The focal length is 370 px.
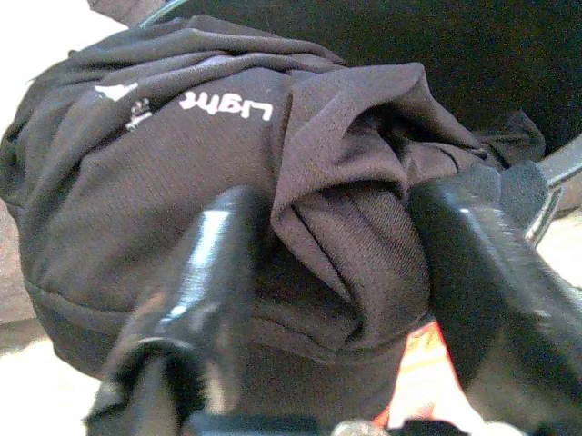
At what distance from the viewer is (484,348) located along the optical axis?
6.3 cm

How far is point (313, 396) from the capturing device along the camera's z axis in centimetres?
11.5

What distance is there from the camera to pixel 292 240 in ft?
0.284

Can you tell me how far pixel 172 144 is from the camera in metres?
0.115

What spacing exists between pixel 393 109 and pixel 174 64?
0.089 metres

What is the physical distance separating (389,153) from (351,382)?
2.75 inches

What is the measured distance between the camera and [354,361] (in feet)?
0.311

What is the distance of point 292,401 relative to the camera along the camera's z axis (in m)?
0.116

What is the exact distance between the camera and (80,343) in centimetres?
13.4

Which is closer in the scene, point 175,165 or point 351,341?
point 351,341

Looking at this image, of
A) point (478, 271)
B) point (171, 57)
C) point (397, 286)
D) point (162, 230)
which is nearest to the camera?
point (478, 271)

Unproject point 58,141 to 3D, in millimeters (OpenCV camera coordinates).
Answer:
(-84, -26, 132)

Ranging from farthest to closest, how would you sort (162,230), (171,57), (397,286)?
(171,57) → (162,230) → (397,286)

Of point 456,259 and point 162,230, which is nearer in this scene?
point 456,259

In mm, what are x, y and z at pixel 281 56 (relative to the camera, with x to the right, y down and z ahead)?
(-4, -63, 147)

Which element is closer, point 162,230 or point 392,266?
point 392,266

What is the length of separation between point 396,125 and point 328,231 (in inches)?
2.01

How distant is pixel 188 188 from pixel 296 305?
4.6 centimetres

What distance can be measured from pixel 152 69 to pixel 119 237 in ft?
0.232

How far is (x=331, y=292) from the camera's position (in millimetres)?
92

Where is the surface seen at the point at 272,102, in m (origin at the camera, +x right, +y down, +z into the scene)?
(-0.006, -0.036, 0.119)

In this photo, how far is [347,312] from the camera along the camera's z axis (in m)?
0.090

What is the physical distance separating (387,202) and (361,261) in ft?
0.057
